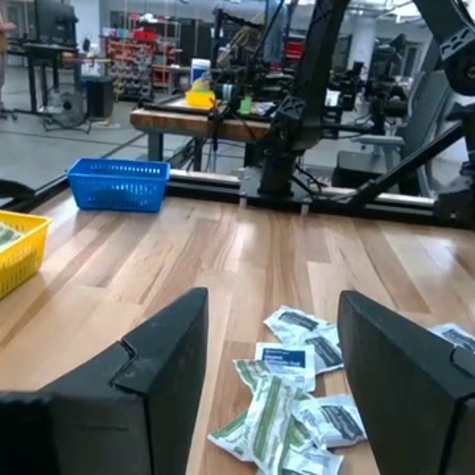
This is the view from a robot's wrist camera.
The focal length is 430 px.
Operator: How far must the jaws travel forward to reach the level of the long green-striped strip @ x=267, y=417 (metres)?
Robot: Roughly 0.148m.
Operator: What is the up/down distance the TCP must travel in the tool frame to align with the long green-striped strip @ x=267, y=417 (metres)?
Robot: It's 0.166m down.
